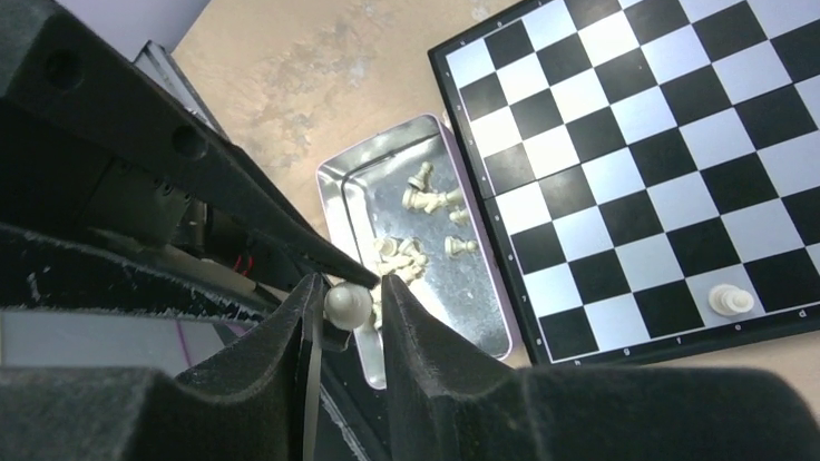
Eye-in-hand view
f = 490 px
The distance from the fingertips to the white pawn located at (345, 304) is 0.3 inches.
